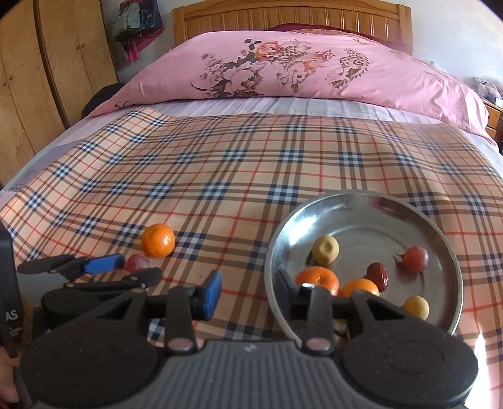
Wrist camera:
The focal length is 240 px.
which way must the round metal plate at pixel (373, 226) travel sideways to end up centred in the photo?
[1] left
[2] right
1
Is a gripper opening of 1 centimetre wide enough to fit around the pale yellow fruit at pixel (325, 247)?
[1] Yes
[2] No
2
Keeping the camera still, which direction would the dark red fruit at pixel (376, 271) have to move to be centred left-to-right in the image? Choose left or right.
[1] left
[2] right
1
